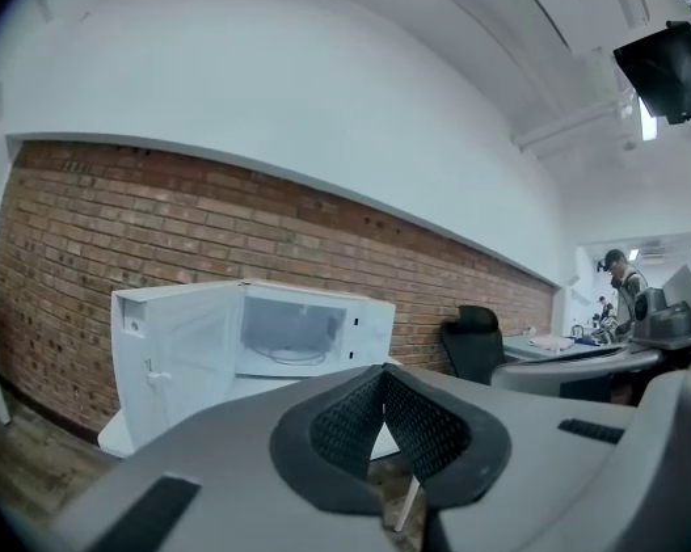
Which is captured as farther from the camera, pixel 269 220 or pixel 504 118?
pixel 504 118

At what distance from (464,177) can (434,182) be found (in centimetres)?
31.5

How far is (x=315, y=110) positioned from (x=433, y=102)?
2.844 feet

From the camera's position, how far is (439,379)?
0.082 metres

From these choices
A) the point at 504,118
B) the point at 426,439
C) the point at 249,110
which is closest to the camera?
the point at 426,439

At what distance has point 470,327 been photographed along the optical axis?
1030 millimetres

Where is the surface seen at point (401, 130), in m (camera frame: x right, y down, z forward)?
(0.280, -0.778, 0.873)

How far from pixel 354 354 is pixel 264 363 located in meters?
0.260

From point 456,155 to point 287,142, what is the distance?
1.034m

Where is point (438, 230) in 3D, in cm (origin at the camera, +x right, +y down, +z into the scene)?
(51.9, -25.8, 101.6)

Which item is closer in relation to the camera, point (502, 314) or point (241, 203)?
point (241, 203)

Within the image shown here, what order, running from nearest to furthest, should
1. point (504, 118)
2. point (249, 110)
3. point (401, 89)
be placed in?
point (249, 110), point (401, 89), point (504, 118)

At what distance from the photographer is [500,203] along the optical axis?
46.94 inches

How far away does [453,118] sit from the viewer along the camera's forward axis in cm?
102.7

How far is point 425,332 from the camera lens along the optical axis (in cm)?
108.7

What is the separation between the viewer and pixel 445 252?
114.2 cm

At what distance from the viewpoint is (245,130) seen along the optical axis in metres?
0.637

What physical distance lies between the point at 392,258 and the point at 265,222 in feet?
2.081

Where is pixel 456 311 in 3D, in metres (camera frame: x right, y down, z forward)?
(0.733, 0.245, 1.183)

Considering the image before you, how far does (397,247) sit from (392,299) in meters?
0.282

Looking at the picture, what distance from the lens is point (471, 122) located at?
1.109m

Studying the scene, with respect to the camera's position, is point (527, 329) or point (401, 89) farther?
point (527, 329)

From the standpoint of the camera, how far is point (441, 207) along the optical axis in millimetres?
962
